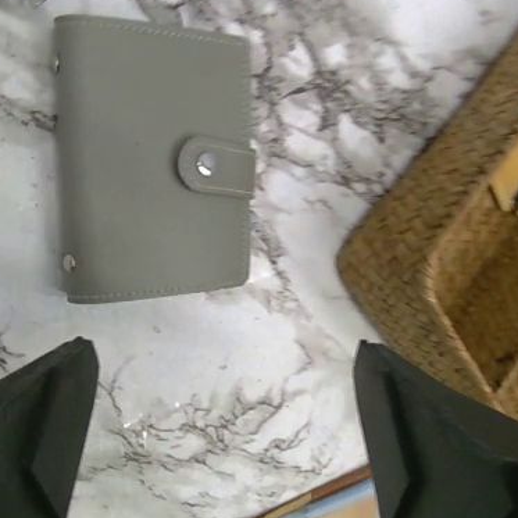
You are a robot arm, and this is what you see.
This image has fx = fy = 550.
Question: how wide is the card holder at column 153, row 97, more than 1.6 inches?
A: No
B: Yes
Answer: B: Yes

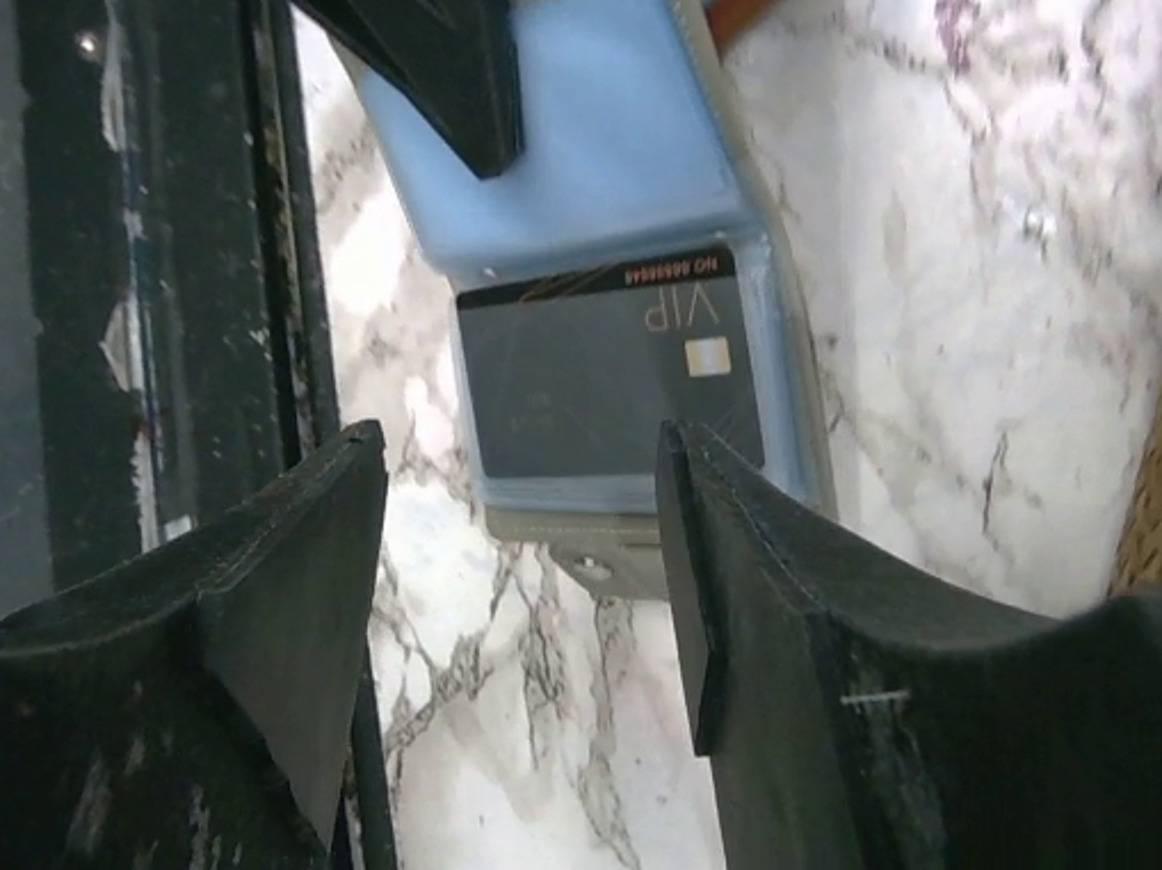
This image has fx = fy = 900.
Question: how wide is the grey card, more than 4 inches?
A: Yes
B: No
Answer: B: No

